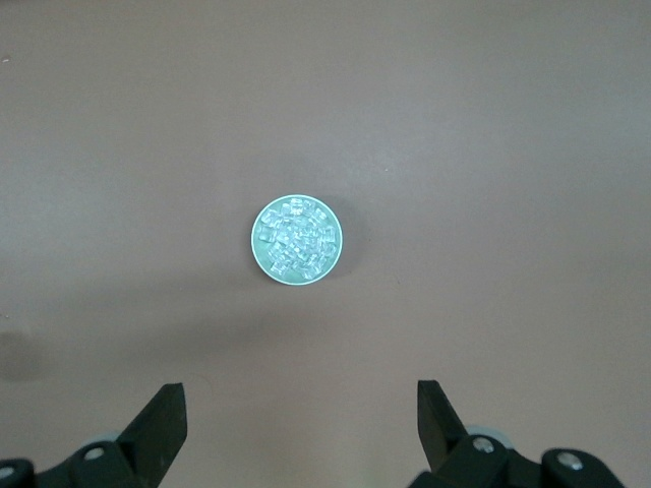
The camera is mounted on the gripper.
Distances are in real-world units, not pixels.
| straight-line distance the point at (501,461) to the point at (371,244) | 0.544 m |
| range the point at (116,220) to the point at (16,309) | 0.220 m |
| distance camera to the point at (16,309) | 0.628 m |
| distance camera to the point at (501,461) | 0.098 m |
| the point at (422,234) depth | 0.640 m |
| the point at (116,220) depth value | 0.620 m |
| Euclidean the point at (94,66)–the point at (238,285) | 0.401 m |
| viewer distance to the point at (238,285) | 0.637 m |
